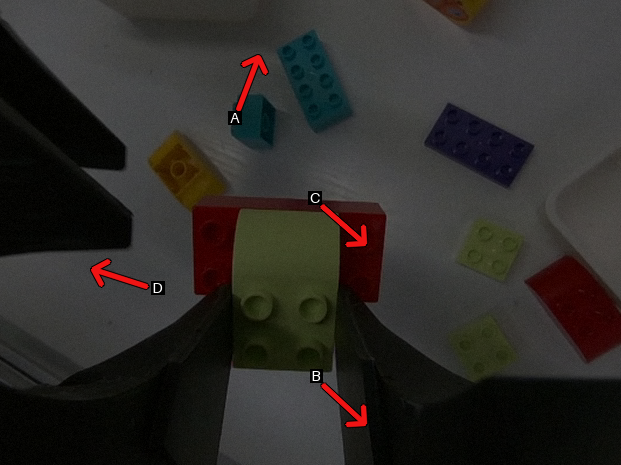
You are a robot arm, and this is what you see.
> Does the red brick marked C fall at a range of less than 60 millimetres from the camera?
nope
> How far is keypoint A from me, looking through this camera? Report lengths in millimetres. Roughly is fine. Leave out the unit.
355
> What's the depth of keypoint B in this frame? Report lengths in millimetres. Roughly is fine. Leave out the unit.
71
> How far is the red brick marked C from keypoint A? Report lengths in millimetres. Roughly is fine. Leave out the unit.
255
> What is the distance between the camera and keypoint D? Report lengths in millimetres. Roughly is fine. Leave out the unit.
377
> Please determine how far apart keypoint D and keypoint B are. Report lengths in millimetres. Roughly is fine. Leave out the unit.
360
